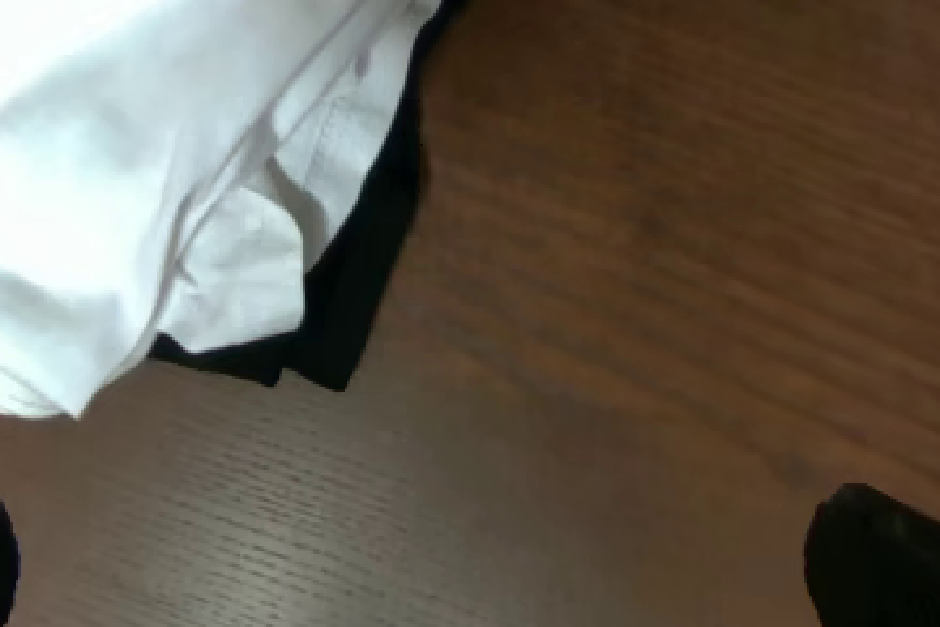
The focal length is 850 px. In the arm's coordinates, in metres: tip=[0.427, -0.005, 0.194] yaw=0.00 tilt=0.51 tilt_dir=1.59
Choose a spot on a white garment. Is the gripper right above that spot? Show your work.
White garment: pixel (27, 58)
Where the gripper would land: (419, 360)
Offset right in the picture ~ -0.102 m
Offset up in the picture ~ 0.085 m
Picture right, in the arm's axes = (cos(yaw), sin(yaw)) = (cos(0.00), sin(0.00)) = (1.000, 0.000)
Picture up, in the arm's axes = (-sin(yaw), cos(yaw)) = (0.000, 1.000)
Move = offset right * picture right + offset up * picture up = -0.102 * (1.000, 0.000) + 0.085 * (0.000, 1.000) = (-0.102, 0.085) m
New position = tip + move = (0.427, -0.005) + (-0.102, 0.085) = (0.325, 0.080) m
Length of the move = sqrt((-0.102)**2 + 0.085**2) = 0.133 m
Lined up (within 0.02 m)? 0.133 >= 0.02, so no
